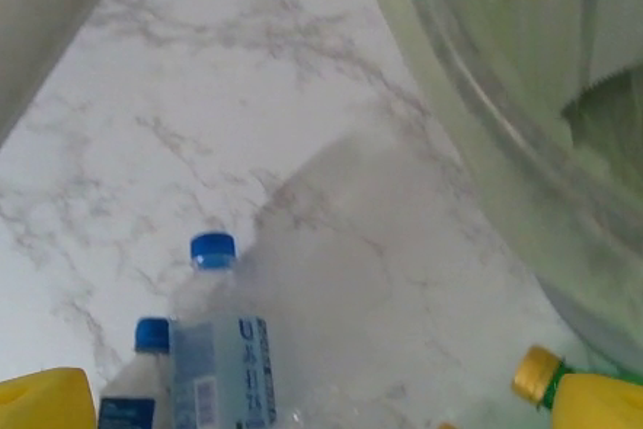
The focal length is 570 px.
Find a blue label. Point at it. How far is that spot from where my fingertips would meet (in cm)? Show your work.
Where the fingertips would meet: at (323, 401), depth ≈ 9.3 cm
Blue label: at (224, 383), depth ≈ 34.4 cm
Forward = object depth - fingertip depth = 34.4 - 9.3 = 25.1 cm
Right of the fingertips ≈ -5.8 cm
Down from the fingertips ≈ 8.6 cm
Straight-line distance = √(forward² + right² + down²) = √(25.1² + (-5.8)² + 8.6²) = 27.2 cm
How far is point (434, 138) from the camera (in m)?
0.423
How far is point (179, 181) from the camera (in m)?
0.486
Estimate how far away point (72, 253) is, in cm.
49.5
